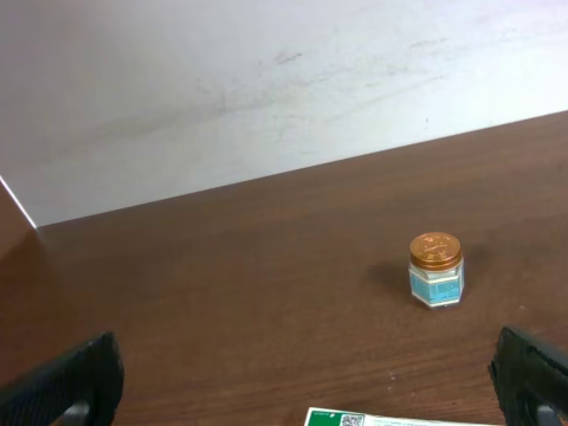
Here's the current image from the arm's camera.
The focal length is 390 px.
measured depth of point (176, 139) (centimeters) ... 62.2
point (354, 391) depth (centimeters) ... 26.9
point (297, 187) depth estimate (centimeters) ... 57.7
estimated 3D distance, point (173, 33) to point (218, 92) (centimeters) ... 9.7
